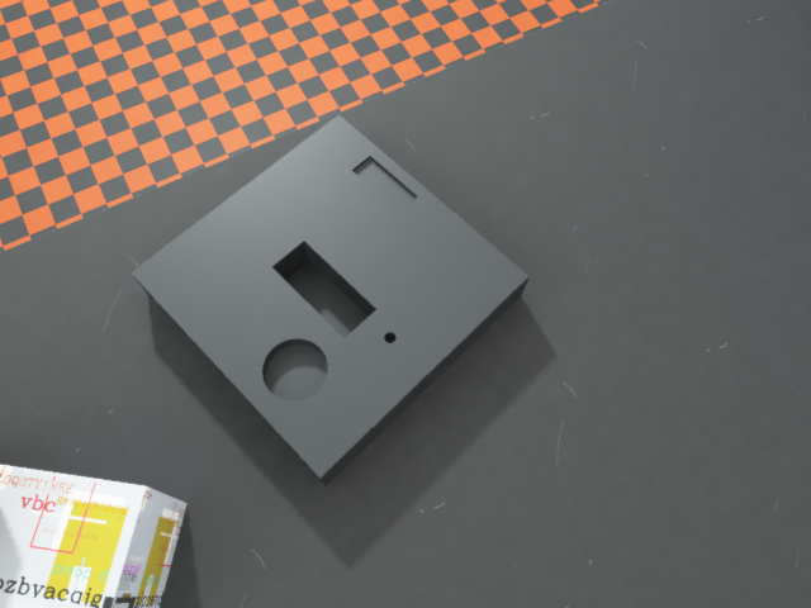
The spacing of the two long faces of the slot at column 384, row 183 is 0.02 meters.
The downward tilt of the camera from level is 67°.
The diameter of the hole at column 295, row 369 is 0.04 meters.
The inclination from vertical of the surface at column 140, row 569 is 0°.
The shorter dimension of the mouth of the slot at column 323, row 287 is 0.03 meters.
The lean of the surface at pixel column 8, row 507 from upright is 90°.
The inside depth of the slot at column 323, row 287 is 0.03 meters.
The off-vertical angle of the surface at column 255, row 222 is 90°.
